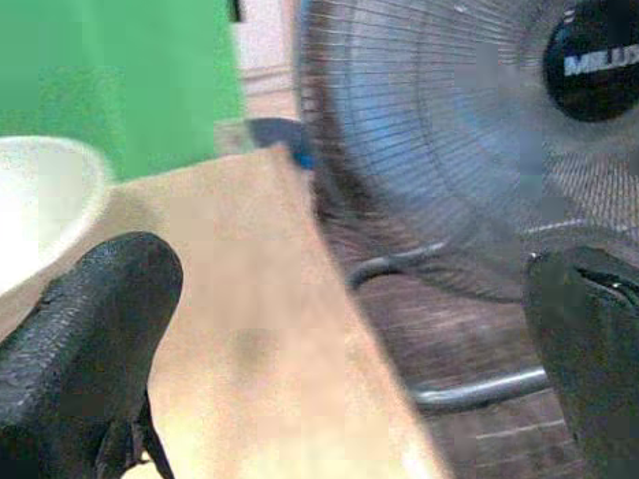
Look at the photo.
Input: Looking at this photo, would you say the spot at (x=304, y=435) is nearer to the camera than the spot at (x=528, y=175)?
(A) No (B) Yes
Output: (B)
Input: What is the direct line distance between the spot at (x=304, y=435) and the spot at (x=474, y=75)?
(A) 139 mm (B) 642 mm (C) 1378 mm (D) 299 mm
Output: (D)
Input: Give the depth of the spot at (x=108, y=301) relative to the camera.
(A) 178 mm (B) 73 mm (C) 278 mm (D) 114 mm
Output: (B)
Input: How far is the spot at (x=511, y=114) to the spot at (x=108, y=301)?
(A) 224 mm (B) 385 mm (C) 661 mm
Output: (B)
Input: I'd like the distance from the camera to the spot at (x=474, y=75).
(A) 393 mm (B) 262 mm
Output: (A)
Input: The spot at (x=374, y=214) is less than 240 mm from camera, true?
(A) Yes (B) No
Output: (B)
